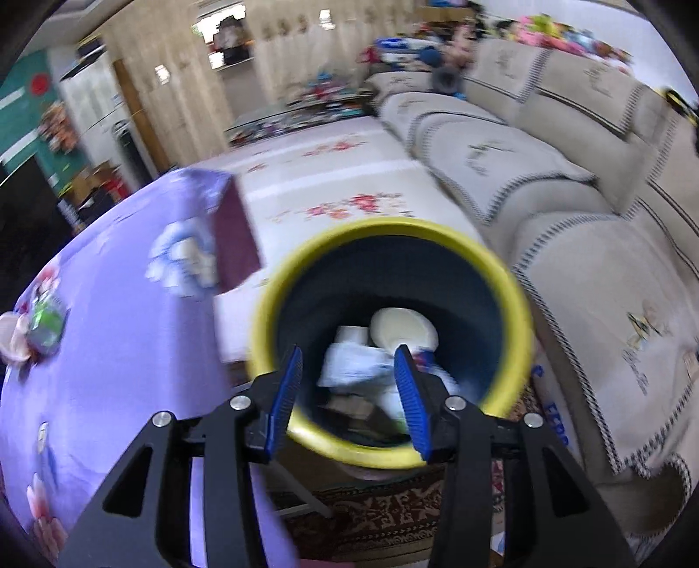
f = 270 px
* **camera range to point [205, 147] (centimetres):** 216
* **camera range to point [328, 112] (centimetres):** 196
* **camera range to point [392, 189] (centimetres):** 116
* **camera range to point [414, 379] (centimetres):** 9
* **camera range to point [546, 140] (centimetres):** 85
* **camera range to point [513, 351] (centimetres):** 17
